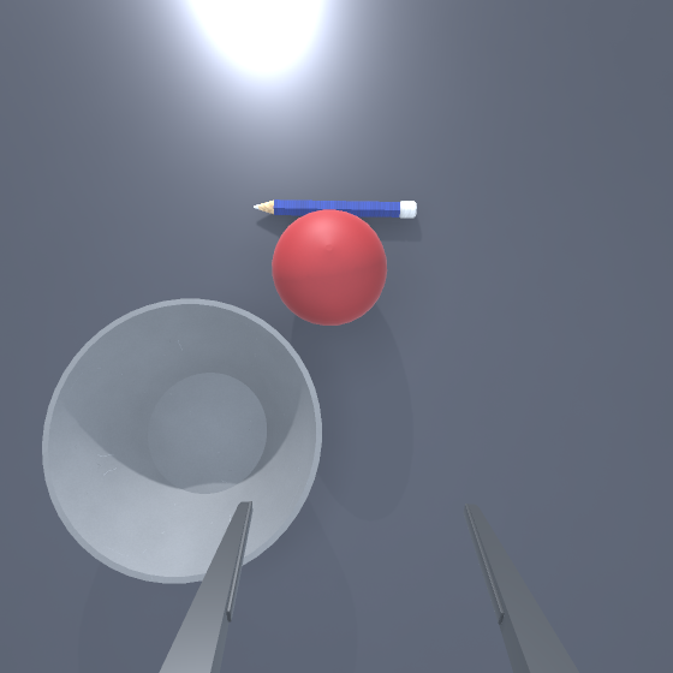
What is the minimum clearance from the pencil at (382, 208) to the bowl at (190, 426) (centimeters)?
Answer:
~7 centimetres
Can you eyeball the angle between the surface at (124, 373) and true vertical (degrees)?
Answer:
~34°
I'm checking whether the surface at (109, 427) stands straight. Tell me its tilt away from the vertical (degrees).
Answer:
~34°
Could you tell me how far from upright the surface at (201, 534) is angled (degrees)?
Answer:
~34°
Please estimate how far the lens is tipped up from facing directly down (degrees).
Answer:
~11°
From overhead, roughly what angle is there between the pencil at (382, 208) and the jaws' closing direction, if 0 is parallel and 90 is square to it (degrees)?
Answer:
~0°
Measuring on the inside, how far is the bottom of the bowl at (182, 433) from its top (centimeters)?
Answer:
~4 centimetres
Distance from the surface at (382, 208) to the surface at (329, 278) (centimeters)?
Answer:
~8 centimetres
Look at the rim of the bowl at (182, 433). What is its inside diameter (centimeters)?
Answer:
~11 centimetres
